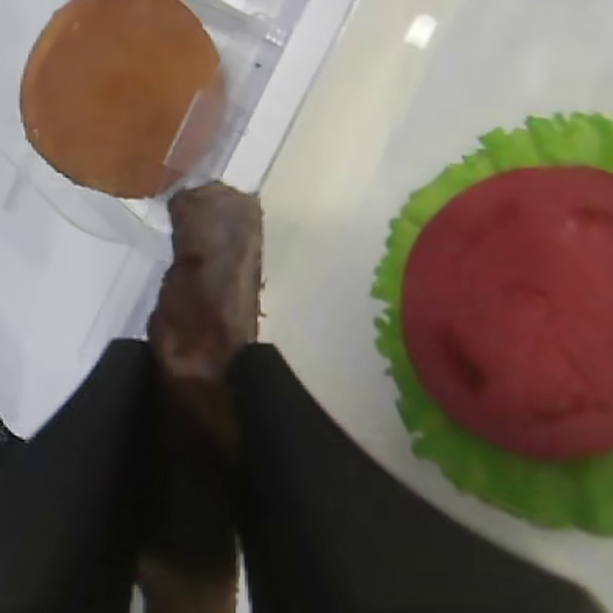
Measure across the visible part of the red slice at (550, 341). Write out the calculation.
Real size ≈ 8.0 cm
Edge pixels: (550, 167), (550, 457)
Apparent size = 457 − 167 = 290 px
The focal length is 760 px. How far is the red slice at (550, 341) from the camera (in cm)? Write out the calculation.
Distance from the camera = focal length × real size / apparent size = 760 × 8.0 / 290 = 21.0 cm
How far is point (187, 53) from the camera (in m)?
0.342
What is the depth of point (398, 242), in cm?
25.7
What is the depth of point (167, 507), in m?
0.111
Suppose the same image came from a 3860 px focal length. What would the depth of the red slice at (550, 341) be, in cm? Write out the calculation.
Distance from the camera = focal length × real size / apparent size = 3860 × 8.0 / 290 = 106.5 cm
